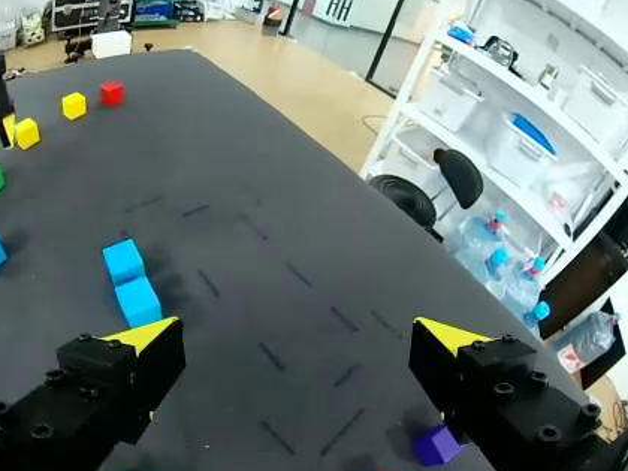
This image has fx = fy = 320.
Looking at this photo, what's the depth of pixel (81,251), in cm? Maybe 24.9 cm.
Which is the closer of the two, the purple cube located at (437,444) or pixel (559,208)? The closer one is the purple cube located at (437,444).
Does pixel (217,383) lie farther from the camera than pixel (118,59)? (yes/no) no
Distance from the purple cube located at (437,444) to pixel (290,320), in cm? ~17.7 cm
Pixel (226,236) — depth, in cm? 32.7 cm.
